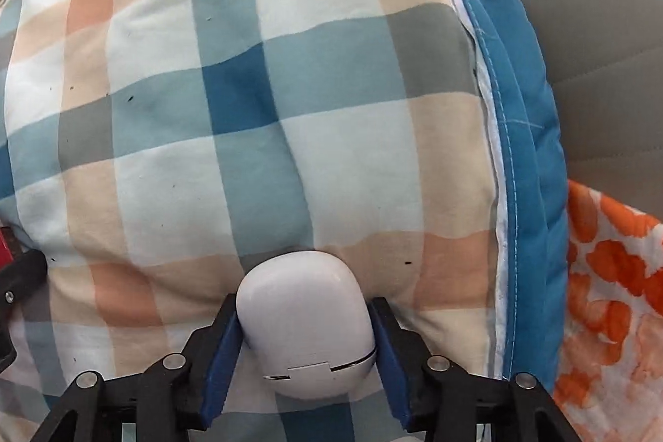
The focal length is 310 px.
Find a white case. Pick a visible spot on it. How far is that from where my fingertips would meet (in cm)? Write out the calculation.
Where the fingertips would meet: pixel (306, 308), depth: about 12.9 cm
White case: pixel (304, 326), depth: about 9.3 cm
Ahead = object depth - fingertip depth = 9.3 - 12.9 = -3.6 cm
Right of the fingertips: about -0.1 cm
Down from the fingertips: about -0.4 cm
Total distance = sqrt(ahead^2 + right^2 + down^2) = sqrt((-3.6)^2 + (-0.1)^2 + (-0.4)^2) = 3.6 cm
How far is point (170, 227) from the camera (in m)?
0.096
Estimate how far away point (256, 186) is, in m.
0.098
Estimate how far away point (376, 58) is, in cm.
8.9
